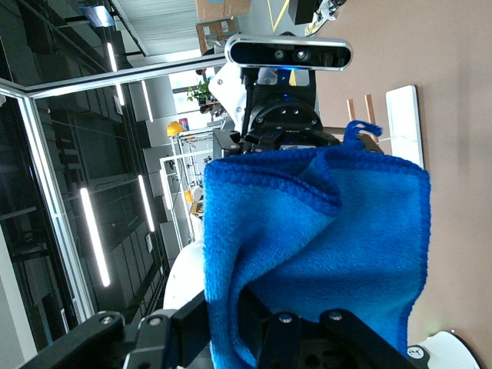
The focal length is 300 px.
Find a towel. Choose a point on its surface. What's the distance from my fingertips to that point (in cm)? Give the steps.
Where the fingertips would meet: at (228, 294), depth ≈ 16.4 cm
Towel: at (330, 223), depth ≈ 13.8 cm
Forward = object depth − fingertip depth = 13.8 − 16.4 = -2.6 cm
Right of the fingertips ≈ 4.9 cm
Down from the fingertips ≈ -4.2 cm
Distance = √(forward² + right² + down²) = √((-2.6)² + 4.9² + (-4.2)²) = 7.0 cm
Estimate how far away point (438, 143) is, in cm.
67.0
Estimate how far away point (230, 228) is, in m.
0.128
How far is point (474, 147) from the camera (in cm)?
58.0
